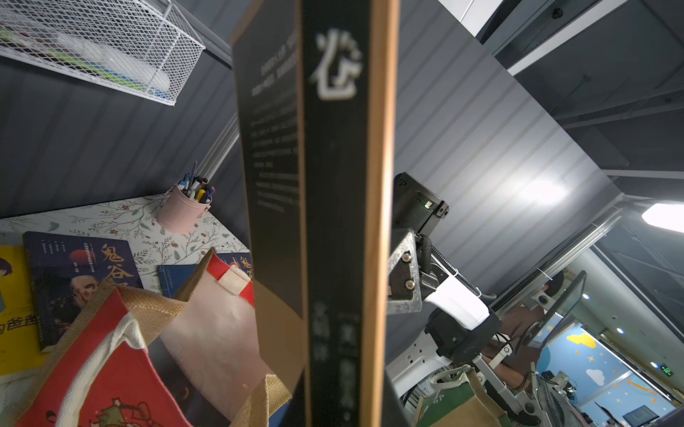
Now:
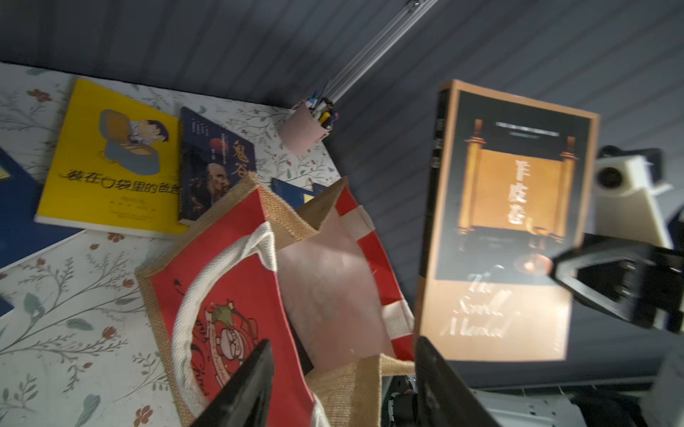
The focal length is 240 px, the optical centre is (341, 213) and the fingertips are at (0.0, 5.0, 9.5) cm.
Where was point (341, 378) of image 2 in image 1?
[242, 412]
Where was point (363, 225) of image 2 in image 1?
[240, 279]
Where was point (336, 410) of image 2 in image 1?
out of view
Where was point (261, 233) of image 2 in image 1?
[124, 323]
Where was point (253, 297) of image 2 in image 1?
[134, 381]
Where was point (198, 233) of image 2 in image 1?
[63, 351]
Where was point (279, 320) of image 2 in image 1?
[158, 387]
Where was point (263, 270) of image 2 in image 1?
[134, 352]
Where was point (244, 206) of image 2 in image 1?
[106, 308]
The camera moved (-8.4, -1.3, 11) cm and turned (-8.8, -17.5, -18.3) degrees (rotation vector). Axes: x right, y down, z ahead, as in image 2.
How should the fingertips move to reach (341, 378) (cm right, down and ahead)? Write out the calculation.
Match in image 1: (242, 412)
Lens distortion: small
Without the rotation = (242, 412) rotated by (8.8, 17.5, 18.3) degrees = (284, 320)
Parallax in y = 320 - 378 = -58 px
Pixels from centre = 320 - 213 = 107 px
Depth = (focal length × move down - pixels from centre × move ahead) / parallax = (240 × (-1.3) - 107 × 11) / (-58) = (-312 - 1177) / (-58) = -1489 / (-58) = 25.7 cm
Right of the camera ≈ 0.0 cm
Down from the camera ≈ 16.6 cm
From the fingertips = (right, down, depth) - fingertips = (0.0, 16.6, 25.7) - (0.0, 5.0, 9.5) = (0.0, 11.6, 16.2) cm
Between the fingers? no
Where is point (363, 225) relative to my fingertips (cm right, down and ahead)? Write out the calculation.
Match in image 1: (240, 279)
Lens distortion: small
Without the rotation = (240, 279) rotated by (8.8, 17.5, 18.3) degrees = (311, 217)
Parallax in x = 311 - 363 = -52 px
Pixels from centre = 311 - 341 = -30 px
Depth = (focal length × move right - pixels from centre × move ahead) / parallax = (240 × (-8.4) - (-30) × 11) / (-52) = (-2016 - (-330)) / (-52) = -1686 / (-52) = 32.4 cm
Right of the camera = (x - centre x) × depth / focal length = (363 - 341) × 32.4 / 240 = 3.0 cm
Down from the camera = (y - centre y) × depth / focal length = (225 - 213) × 32.4 / 240 = 1.6 cm
From the fingertips = (right, down, depth) - fingertips = (3.0, 1.6, 32.4) - (0.0, 5.0, 9.5) = (3.0, -3.4, 22.9) cm
Between the fingers? no
